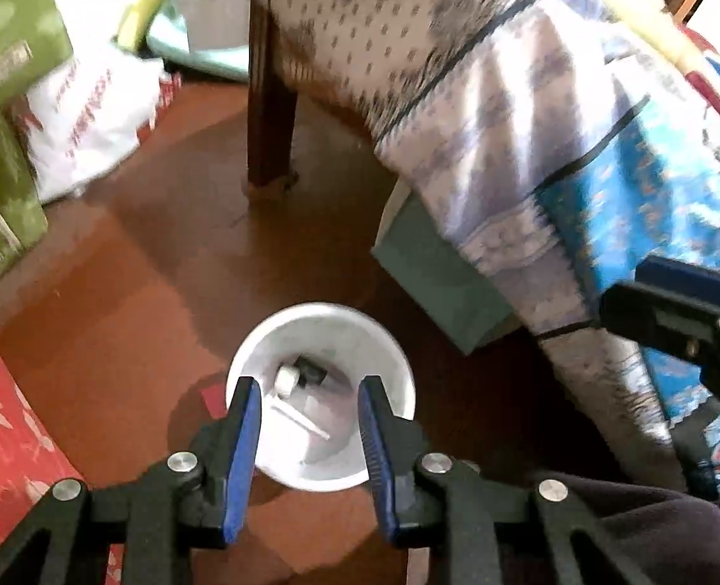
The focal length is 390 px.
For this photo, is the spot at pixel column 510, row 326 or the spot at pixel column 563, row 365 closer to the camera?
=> The spot at pixel column 563, row 365
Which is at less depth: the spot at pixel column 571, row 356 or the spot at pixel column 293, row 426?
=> The spot at pixel column 571, row 356
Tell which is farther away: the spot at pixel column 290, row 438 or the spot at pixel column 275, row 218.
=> The spot at pixel column 275, row 218
